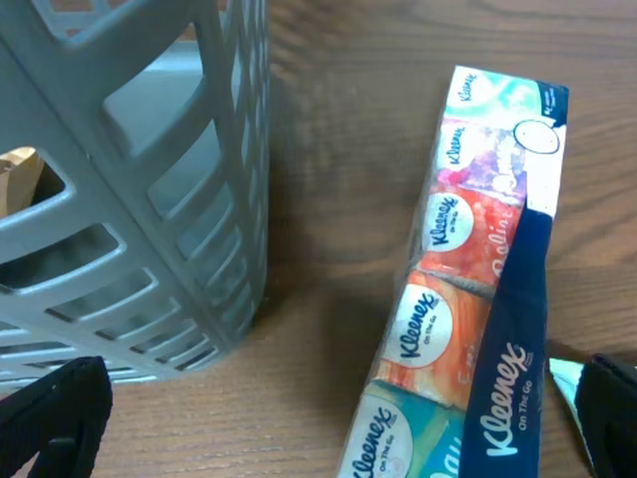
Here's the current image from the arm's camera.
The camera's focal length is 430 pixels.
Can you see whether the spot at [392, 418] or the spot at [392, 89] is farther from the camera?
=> The spot at [392, 89] is further away.
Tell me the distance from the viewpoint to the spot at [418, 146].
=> Maybe 31.2 centimetres.
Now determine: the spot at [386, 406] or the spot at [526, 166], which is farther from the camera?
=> The spot at [526, 166], by depth.
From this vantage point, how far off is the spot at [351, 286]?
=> 26.0 centimetres from the camera.
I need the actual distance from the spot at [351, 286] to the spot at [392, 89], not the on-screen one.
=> About 17.5 centimetres, straight-line.
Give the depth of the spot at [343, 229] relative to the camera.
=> Maybe 28.0 centimetres.
